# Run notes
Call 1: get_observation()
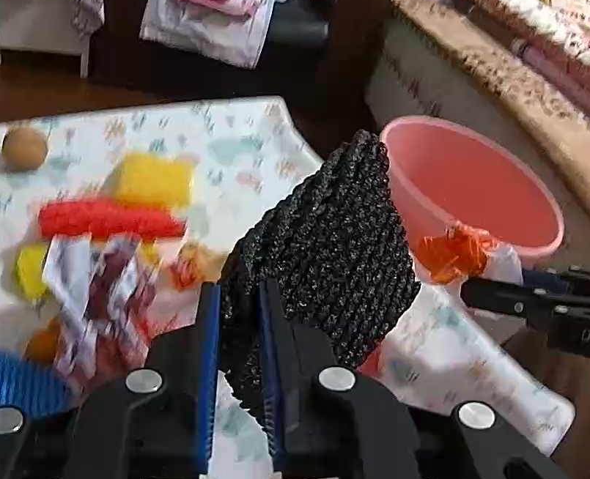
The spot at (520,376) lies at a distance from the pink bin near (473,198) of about 29.8 cm.
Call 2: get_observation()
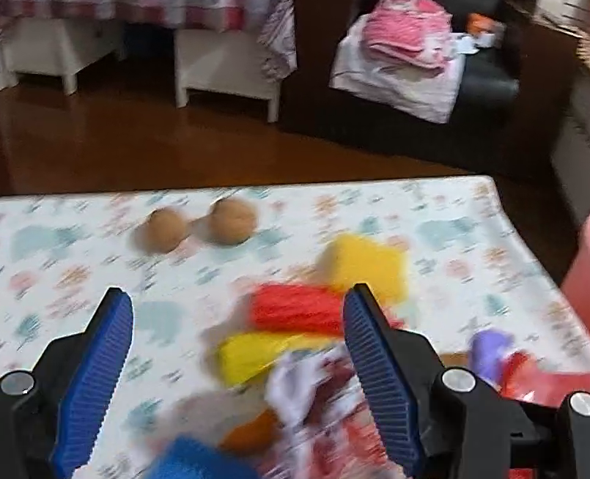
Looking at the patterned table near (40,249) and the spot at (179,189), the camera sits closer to the patterned table near (40,249).
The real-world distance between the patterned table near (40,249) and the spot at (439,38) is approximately 125.9 cm.
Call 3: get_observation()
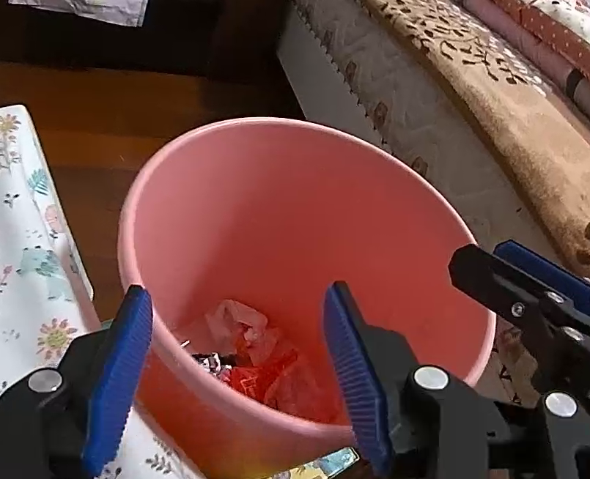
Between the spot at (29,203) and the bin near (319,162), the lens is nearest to the spot at (29,203).
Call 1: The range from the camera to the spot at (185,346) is 9.4 cm.
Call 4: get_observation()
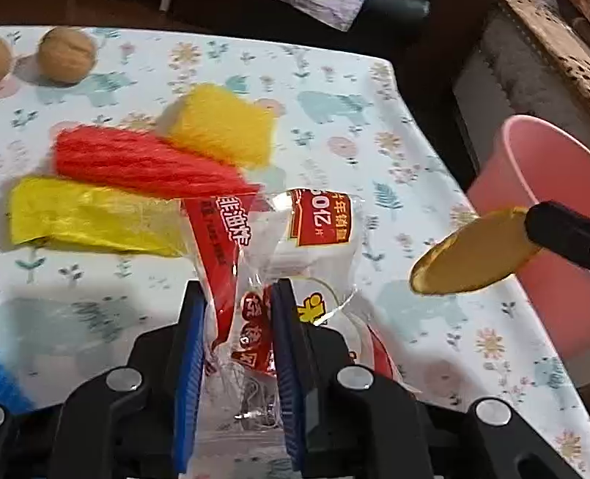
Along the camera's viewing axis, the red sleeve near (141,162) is 18.8 cm out.
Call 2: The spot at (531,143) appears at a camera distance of 130.2 cm.
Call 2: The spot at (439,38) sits 121.9 cm from the camera.
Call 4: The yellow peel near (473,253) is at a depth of 20.2 cm.
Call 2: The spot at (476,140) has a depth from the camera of 133.7 cm.
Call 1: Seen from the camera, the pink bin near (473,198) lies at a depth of 55.0 cm.
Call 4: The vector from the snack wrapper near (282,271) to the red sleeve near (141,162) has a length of 9.4 cm.
